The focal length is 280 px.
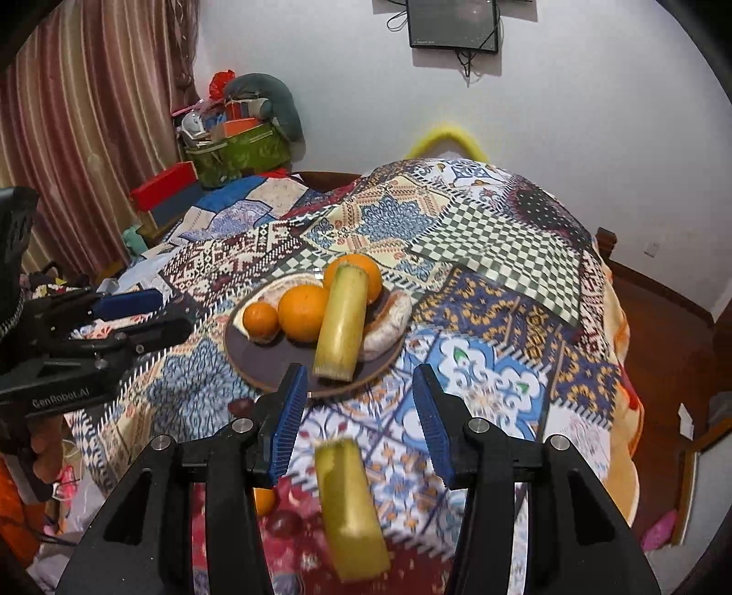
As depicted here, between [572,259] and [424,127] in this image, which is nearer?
[572,259]

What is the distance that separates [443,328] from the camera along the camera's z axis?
296 millimetres

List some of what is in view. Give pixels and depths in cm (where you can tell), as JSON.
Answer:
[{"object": "green bag", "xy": [247, 153], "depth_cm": 132.8}, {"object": "dark screen", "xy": [452, 23]}]

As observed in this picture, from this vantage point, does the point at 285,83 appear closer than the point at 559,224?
No

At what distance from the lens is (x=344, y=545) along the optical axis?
5.06 inches

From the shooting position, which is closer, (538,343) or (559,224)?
(538,343)

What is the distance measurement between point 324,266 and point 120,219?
1.740 m

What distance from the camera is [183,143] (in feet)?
4.637

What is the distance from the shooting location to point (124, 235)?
127.8 centimetres

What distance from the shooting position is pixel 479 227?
44.5 cm

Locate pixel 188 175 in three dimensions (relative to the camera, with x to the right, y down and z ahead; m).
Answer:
(-0.696, -0.528, 0.934)

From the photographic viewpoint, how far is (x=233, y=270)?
0.381m

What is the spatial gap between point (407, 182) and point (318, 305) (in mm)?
352

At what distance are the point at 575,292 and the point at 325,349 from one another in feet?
1.213

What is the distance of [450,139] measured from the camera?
115.6cm

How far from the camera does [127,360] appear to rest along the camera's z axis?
10.9cm

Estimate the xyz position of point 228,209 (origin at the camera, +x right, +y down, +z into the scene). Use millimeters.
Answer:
(-463, -337, 904)

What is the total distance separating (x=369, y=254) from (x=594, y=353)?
1.153 ft
